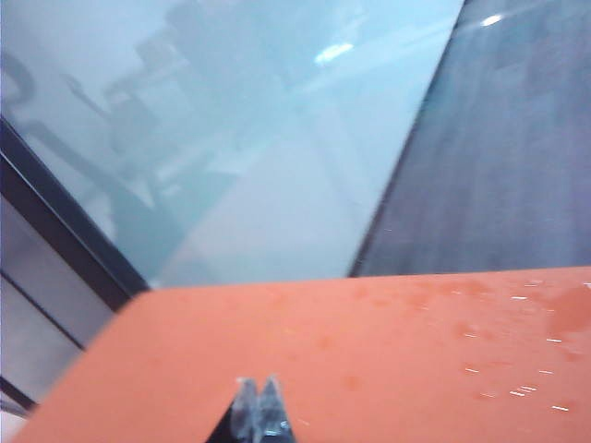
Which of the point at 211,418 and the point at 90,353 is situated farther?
the point at 90,353

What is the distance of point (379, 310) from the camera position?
380 mm

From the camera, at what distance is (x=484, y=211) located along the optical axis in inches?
60.09

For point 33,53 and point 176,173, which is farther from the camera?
point 176,173

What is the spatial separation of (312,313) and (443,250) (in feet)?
3.759

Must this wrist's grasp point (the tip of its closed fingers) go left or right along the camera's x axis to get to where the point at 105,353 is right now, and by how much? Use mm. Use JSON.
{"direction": "left", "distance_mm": 231}

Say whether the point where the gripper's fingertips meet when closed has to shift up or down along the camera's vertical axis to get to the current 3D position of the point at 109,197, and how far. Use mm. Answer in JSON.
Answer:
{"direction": "up", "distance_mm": 76}

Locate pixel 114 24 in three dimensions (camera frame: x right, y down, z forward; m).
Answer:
(-0.319, -0.337, 0.726)

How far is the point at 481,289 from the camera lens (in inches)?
13.78

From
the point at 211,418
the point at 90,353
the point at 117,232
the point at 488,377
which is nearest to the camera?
the point at 488,377

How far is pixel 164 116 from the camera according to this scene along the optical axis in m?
0.806

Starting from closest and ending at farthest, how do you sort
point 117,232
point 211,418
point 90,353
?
point 211,418 < point 90,353 < point 117,232

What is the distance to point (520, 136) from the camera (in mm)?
1822

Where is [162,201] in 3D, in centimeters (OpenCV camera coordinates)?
(-25.8, -3.5, 78.7)

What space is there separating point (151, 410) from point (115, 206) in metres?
0.404

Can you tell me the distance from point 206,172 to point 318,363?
60.7 centimetres

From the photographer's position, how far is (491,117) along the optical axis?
2070mm

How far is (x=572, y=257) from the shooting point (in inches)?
47.08

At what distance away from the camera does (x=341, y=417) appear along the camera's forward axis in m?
0.312

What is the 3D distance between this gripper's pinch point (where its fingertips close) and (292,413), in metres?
0.264

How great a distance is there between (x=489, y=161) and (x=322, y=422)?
1.698 m

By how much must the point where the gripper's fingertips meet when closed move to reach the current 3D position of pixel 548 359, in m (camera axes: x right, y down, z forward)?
(0.173, 0.055, 0.184)

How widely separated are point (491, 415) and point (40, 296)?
724 mm

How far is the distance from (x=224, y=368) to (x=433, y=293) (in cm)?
20.9

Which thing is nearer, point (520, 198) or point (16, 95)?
point (16, 95)

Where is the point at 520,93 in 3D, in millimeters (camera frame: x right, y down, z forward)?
(1106, -638, 2126)

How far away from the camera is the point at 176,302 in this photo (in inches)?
21.45
